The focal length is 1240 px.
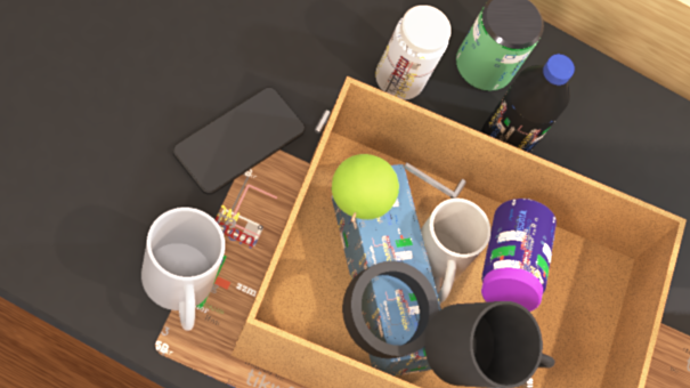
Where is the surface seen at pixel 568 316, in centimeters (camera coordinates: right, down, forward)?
(25.4, 13.9, 140.4)

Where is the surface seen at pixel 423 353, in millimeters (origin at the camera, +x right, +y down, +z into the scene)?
(81, 164, 1272)

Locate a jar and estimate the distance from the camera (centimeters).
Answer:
(519, 253), 126.6 centimeters

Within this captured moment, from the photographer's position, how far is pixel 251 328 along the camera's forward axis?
1209 mm

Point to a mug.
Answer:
[457,236]

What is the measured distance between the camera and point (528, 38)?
1.415 m

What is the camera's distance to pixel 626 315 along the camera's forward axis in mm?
1393

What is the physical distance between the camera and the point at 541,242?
1286 mm

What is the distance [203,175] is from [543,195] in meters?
0.382

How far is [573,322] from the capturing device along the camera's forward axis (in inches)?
55.21

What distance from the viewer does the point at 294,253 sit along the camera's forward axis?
1364 millimetres

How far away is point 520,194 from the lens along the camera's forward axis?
141.1 centimetres

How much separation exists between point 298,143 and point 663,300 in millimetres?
441

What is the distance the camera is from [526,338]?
4.044 feet

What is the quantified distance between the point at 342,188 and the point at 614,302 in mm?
372
